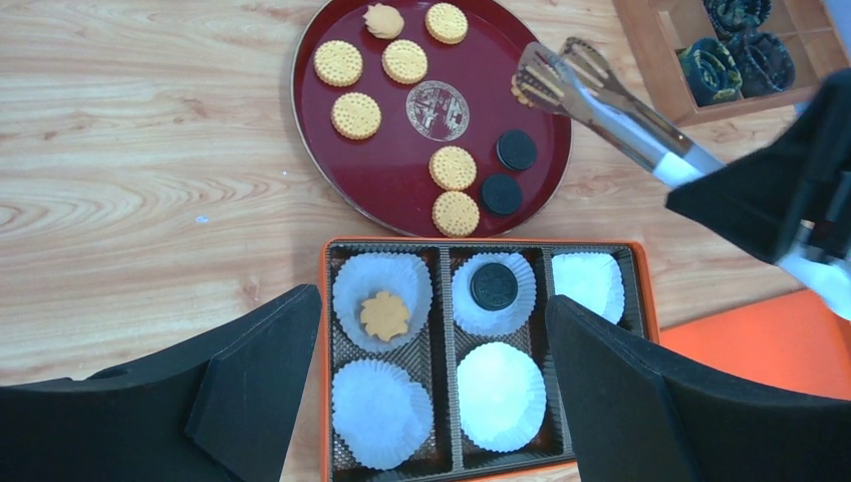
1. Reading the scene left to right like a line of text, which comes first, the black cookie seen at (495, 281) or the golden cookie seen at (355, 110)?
The golden cookie
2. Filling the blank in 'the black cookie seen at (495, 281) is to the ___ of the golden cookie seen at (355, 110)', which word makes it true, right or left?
Right
